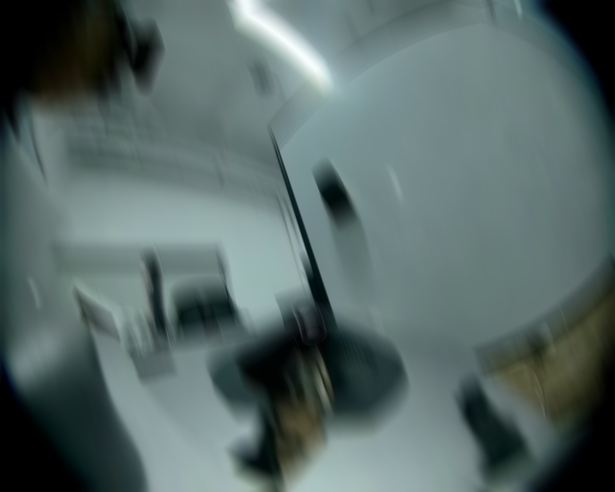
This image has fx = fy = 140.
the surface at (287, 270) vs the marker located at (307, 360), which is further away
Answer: The surface at (287, 270)
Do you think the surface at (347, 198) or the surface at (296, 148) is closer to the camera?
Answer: The surface at (347, 198)
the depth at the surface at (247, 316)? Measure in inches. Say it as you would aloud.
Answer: Fifty-six inches
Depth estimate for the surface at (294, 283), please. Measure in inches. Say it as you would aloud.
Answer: Eighty-four inches
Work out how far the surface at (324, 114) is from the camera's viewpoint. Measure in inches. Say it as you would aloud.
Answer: Fourteen inches
